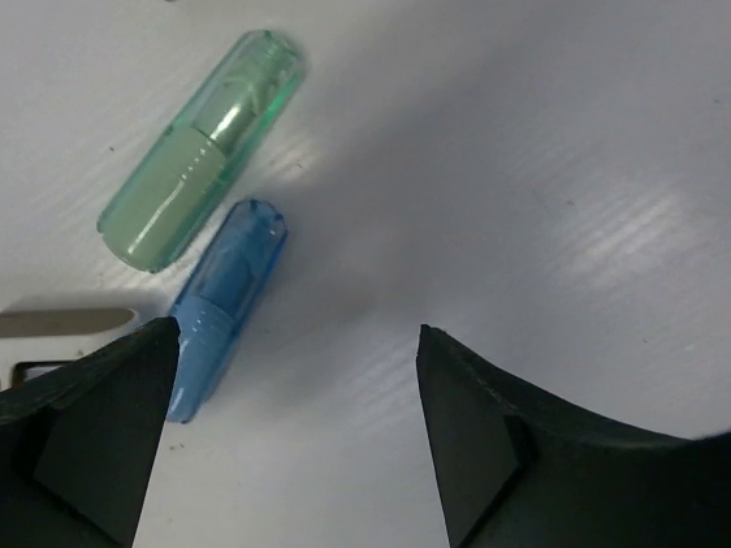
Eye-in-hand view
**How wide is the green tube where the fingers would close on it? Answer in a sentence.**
The green tube measures 0.025 m across.

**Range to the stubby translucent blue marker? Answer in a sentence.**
In this image, the depth of the stubby translucent blue marker is roughly 0.167 m.

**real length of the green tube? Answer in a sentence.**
The length of the green tube is about 0.085 m.

